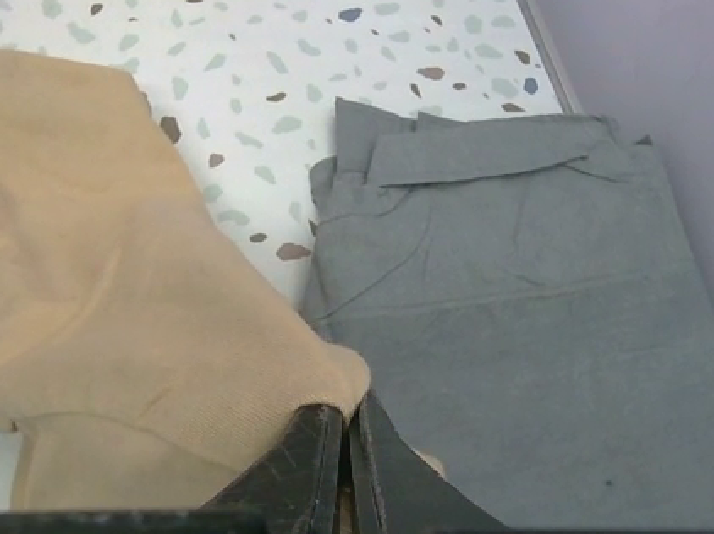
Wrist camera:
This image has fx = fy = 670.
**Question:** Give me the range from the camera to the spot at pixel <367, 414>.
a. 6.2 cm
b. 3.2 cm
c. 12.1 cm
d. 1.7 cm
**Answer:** c

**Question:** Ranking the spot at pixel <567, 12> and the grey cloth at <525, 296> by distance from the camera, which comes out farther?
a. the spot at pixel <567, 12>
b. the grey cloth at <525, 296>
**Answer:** a

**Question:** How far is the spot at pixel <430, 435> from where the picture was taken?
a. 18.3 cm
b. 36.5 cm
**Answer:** b

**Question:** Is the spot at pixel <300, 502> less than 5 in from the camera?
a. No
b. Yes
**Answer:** b

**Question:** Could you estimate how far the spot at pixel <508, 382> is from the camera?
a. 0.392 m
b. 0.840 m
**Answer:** a

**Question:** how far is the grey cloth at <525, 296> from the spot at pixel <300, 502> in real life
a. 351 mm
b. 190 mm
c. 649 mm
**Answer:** a

